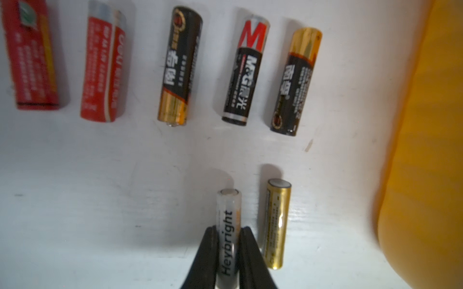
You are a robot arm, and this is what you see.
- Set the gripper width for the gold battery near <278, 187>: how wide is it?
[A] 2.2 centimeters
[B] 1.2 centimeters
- B
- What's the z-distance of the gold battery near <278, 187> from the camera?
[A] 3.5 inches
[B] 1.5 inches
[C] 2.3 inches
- A
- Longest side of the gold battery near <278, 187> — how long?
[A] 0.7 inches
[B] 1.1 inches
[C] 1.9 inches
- C
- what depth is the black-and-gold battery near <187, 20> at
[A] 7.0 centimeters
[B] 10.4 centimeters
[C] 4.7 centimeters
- A
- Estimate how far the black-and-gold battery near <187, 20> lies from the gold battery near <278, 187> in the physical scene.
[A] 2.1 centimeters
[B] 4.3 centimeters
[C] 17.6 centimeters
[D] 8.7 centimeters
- D
